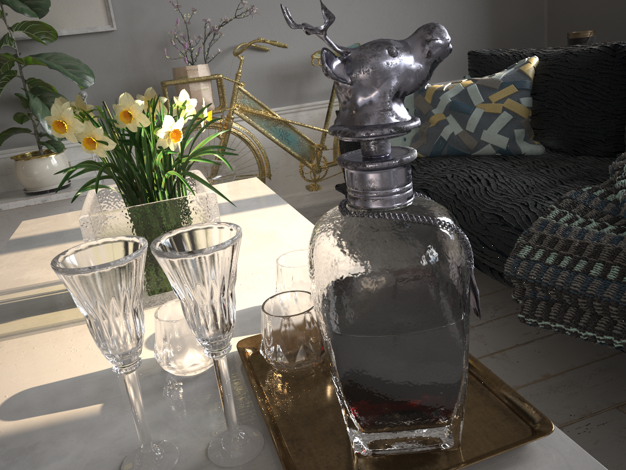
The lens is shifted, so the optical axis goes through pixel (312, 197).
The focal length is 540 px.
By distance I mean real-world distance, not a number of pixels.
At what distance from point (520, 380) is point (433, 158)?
98cm

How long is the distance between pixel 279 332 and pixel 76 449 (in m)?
0.24

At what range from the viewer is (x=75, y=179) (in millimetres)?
2781

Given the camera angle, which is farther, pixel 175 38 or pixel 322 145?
pixel 322 145

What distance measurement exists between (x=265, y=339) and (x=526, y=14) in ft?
11.0

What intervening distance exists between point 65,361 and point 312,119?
247 centimetres

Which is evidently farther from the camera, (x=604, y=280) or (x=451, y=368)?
(x=604, y=280)

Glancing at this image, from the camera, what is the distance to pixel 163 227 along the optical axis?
0.86 m

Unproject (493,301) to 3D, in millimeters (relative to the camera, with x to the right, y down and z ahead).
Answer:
(608, 347, 1819)

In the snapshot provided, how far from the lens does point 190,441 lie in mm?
562

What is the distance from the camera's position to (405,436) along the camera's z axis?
493mm

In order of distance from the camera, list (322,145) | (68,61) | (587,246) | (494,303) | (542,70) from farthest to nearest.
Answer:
(322,145)
(68,61)
(542,70)
(494,303)
(587,246)

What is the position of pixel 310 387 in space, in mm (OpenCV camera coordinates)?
(-3, 218, 622)

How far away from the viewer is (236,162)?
9.93 ft

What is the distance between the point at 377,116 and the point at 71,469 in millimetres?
460

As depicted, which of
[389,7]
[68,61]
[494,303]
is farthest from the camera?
[389,7]

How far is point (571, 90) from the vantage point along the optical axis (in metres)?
1.90

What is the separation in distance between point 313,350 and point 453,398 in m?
0.20

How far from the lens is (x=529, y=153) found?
201 centimetres

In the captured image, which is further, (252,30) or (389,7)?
(389,7)

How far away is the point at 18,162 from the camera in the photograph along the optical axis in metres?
2.46

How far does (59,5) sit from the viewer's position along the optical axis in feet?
8.45

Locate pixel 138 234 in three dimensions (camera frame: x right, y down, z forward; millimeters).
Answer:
(-275, 58, 851)
